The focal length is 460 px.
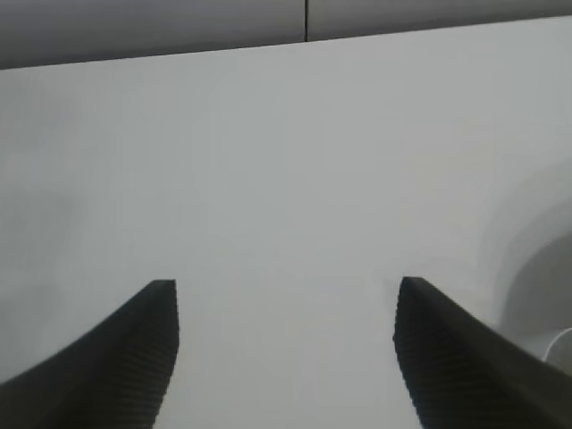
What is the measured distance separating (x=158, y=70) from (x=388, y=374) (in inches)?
13.31

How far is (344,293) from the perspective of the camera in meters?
0.382

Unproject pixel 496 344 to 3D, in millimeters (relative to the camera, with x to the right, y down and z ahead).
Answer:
(38, 26, 85)

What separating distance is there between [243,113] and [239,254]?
130mm

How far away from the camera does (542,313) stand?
37.2cm

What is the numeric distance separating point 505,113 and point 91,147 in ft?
1.241

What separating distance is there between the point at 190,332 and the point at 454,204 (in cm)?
24.7

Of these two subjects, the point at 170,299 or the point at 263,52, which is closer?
the point at 170,299

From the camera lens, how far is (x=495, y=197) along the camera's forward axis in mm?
402

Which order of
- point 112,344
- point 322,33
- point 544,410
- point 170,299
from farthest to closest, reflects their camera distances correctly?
1. point 322,33
2. point 170,299
3. point 112,344
4. point 544,410

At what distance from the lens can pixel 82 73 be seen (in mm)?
440

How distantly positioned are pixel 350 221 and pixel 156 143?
18.8cm

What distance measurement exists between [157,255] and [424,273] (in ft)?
0.738

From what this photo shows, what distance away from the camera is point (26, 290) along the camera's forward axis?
1.280 feet

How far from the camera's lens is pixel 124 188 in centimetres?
40.9

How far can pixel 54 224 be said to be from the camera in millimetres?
404

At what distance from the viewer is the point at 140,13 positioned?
47.0 centimetres

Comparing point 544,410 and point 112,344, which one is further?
point 112,344

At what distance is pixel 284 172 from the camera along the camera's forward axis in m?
0.407

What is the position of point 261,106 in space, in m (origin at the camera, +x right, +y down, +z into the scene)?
(-0.027, -0.089, 0.424)

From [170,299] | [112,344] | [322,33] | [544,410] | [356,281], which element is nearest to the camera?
[544,410]

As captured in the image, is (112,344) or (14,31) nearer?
(112,344)

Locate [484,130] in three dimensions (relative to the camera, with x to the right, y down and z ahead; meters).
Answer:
(0.176, -0.066, 0.420)
